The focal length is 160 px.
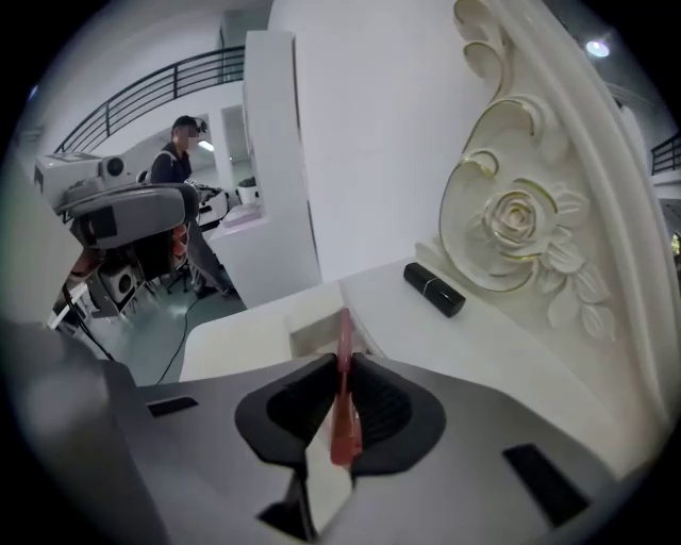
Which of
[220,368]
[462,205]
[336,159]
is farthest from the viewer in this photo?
[336,159]

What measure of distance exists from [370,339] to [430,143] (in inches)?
11.02

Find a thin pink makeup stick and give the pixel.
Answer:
(344, 422)

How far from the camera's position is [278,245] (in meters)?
0.987

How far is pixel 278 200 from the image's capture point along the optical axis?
85.4 centimetres

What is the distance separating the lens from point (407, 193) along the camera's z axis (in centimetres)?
26.7

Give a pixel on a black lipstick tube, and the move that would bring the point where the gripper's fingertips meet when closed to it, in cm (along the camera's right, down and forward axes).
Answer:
(433,291), offset (9.8, -3.6, 4.5)

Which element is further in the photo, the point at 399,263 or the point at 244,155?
the point at 244,155

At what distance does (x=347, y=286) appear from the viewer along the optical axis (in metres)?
0.192

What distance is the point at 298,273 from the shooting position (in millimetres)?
1160

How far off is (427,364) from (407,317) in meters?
0.049

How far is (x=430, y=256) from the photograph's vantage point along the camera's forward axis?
0.204m

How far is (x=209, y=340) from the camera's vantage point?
22.8cm

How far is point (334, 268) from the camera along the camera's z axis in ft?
2.755

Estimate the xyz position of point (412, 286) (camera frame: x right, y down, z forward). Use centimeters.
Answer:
(8.1, 1.5, 18.1)

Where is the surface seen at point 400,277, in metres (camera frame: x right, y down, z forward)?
(0.072, 0.004, 0.198)

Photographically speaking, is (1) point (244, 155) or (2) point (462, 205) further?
(1) point (244, 155)

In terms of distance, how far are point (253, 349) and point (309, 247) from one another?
940mm

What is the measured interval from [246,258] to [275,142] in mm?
697
